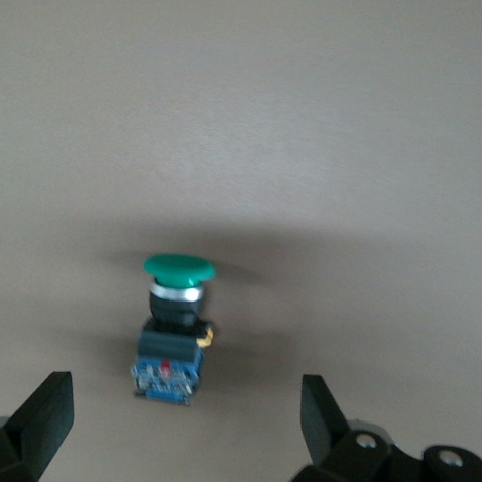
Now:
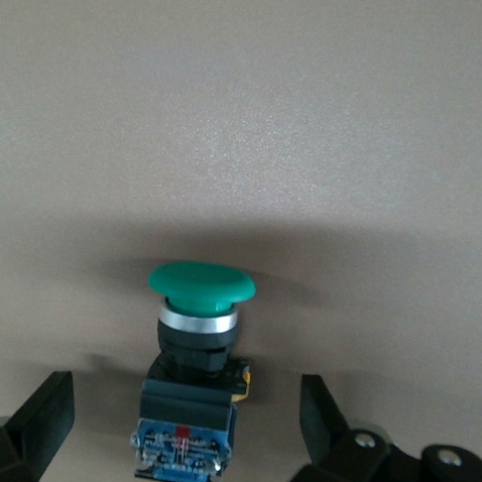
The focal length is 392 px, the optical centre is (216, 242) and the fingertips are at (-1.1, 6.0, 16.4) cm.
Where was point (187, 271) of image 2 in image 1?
[169, 259]
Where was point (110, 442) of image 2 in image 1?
[115, 373]
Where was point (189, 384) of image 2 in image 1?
[170, 333]
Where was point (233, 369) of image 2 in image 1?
[199, 325]
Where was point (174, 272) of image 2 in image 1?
[161, 261]
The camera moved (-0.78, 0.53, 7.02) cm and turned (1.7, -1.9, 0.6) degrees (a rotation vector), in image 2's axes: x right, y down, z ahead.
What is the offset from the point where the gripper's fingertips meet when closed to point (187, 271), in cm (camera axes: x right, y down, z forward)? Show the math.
Same point in image 1: (169, 259)
Lens distortion: small
Corrected for the turn = (169, 259) rotated by (-1.7, 1.9, -0.6) degrees = (182, 271)
Disparity in x = 182 − 187 = -5 px, too small to triangulate
Depth by eye ≈ 14.7 cm
Right of the camera = (x − centre x) × depth ÷ focal length = (187 − 216) × 14.7 ÷ 392 = -1.1 cm
Down from the camera = (y − centre y) × depth ÷ focal length = (271 − 242) × 14.7 ÷ 392 = 1.1 cm
From the fingertips = (right, down, depth) − fingertips = (-1.1, 1.1, 14.7) − (-1.1, 6.0, 16.4) = (0.0, -4.9, -1.7) cm
If I closed now, would that point be between the fingertips? no
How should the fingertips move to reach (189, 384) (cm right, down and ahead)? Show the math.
Same point in image 1: (170, 333)
Lens distortion: small
Corrected for the turn = (170, 333) rotated by (-1.7, 1.9, -0.6) degrees = (184, 345)
Disparity in y = 345 − 384 = -39 px
Pixels from centre = 345 − 242 = 103 px
Depth = (focal length × move down − pixels from centre × move ahead) ÷ disparity = (392 × 0.53 − 103 × 7.02) ÷ (-39) = (207.76 − 723.06) ÷ (-39) = -515.3 ÷ (-39) = 13.2 cm
Right of the camera = (x − centre x) × depth ÷ focal length = (189 − 216) × 13.2 ÷ 392 = -0.9 cm
Down from the camera = (y − centre y) × depth ÷ focal length = (384 − 242) × 13.2 ÷ 392 = 4.8 cm
From the fingertips = (right, down, depth) − fingertips = (-0.9, 4.8, 13.2) − (-1.1, 6.0, 16.4) = (0.2, -1.2, -3.2) cm
If I closed now, would that point be between the fingertips? maybe
